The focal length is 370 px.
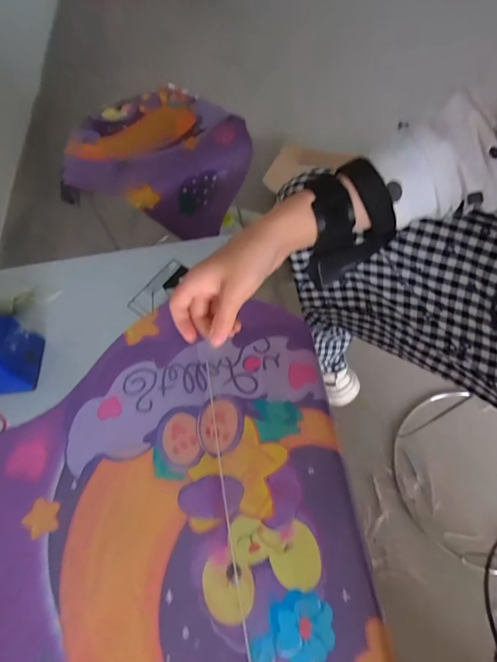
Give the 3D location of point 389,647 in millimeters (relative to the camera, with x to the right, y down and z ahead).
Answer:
(118, 265, 311)

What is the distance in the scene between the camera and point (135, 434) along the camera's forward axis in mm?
409

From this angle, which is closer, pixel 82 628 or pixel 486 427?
pixel 82 628

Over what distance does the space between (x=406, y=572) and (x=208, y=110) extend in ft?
3.339

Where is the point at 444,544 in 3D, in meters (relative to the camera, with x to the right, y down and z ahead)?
(0.390, 0.425, 0.736)

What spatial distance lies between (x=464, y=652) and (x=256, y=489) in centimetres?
61.0

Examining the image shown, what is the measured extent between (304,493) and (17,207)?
3.885ft

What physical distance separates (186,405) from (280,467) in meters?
0.122

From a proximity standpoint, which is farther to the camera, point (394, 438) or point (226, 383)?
point (394, 438)

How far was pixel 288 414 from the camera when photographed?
0.407 m

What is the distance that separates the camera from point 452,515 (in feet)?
2.490

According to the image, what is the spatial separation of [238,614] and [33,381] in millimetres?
330

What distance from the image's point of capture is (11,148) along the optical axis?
1.787m

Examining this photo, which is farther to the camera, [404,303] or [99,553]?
[404,303]

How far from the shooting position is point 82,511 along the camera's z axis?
0.373 m

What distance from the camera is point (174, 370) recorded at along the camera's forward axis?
43.9cm

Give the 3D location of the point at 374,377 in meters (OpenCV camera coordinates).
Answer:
(0.284, 0.105, 0.834)

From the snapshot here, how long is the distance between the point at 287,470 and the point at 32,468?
27.7cm

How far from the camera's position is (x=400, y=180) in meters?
0.315

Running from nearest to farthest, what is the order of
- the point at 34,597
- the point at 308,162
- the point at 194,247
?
the point at 34,597 → the point at 194,247 → the point at 308,162

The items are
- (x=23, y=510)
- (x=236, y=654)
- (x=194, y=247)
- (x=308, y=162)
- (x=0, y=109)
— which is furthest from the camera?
(x=0, y=109)

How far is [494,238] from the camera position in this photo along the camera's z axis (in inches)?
15.22

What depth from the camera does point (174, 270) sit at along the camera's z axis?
1.709 ft
